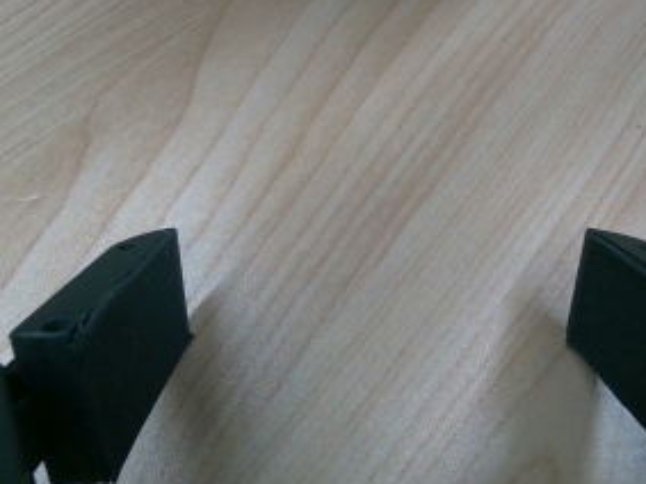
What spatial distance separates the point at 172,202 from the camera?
0.119 meters

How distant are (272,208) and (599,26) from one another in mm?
110

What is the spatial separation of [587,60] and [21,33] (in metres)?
0.161

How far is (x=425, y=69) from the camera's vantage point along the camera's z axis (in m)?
0.136

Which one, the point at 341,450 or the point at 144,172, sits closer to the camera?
the point at 341,450

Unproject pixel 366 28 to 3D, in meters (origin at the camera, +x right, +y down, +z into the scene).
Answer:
(0.013, -0.061, 0.143)

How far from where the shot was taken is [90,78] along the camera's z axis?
0.137 metres

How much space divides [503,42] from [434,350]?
0.303 ft

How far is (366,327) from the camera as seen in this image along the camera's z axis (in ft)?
0.341

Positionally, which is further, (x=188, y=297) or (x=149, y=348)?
(x=188, y=297)

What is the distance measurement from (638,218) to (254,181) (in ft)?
0.300

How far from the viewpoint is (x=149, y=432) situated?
96 millimetres

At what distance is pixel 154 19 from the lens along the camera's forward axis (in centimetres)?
14.7

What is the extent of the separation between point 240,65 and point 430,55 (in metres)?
0.053

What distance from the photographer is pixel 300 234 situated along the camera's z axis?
4.51 inches

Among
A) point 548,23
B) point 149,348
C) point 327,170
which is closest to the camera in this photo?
point 149,348

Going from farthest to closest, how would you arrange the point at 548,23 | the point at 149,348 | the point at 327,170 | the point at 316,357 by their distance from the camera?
1. the point at 548,23
2. the point at 327,170
3. the point at 316,357
4. the point at 149,348

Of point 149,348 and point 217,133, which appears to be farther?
point 217,133

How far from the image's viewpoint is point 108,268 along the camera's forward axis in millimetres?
78

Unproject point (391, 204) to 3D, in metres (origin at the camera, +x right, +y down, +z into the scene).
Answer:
(0.016, -0.009, 0.117)

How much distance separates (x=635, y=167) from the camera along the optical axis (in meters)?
0.120

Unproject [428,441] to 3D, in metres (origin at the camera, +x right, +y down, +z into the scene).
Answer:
(0.020, 0.038, 0.093)

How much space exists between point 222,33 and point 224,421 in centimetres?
10.6
